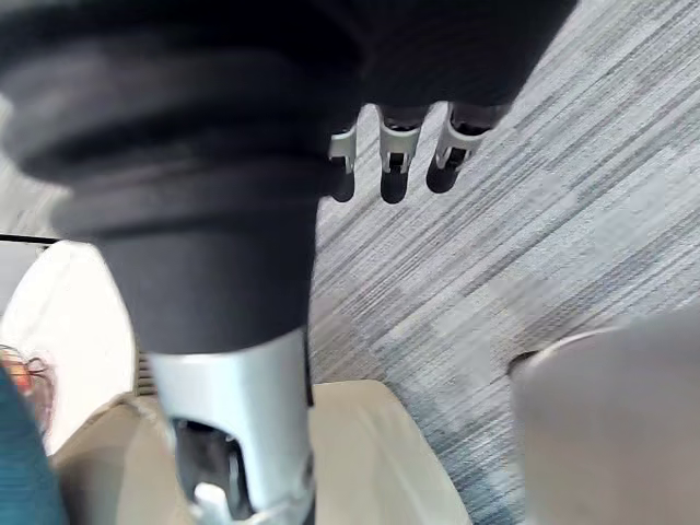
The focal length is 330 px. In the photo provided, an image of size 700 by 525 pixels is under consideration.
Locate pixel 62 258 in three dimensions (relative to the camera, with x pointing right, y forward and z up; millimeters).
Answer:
(-641, 760, 36)

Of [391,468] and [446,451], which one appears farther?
[446,451]

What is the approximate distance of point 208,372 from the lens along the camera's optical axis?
0.06 metres

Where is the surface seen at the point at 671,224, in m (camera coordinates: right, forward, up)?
(0.489, 0.483, 0.073)

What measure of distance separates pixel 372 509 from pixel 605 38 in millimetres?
826

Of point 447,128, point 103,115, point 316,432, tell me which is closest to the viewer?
point 103,115

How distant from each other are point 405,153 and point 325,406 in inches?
11.23

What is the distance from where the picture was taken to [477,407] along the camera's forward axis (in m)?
0.55

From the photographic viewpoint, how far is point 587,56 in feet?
1.93

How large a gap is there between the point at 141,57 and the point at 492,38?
0.06 m

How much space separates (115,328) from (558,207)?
814mm

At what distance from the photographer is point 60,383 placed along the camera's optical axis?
645 millimetres

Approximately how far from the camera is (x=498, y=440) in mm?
520

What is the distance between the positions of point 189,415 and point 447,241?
0.63m

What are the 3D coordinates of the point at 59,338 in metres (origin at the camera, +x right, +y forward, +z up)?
(-0.587, 0.686, -0.134)

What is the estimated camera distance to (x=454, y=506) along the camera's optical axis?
0.42 meters

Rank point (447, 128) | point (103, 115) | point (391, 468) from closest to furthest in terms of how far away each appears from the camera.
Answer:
point (103, 115)
point (447, 128)
point (391, 468)

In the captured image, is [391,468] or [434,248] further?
[434,248]

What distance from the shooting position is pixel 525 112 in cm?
62.1

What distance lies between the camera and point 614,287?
19.62 inches

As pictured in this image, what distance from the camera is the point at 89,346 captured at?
0.63 m

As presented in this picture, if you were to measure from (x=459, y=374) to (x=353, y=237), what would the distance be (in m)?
0.35

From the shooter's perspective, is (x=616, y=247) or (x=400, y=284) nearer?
(x=616, y=247)
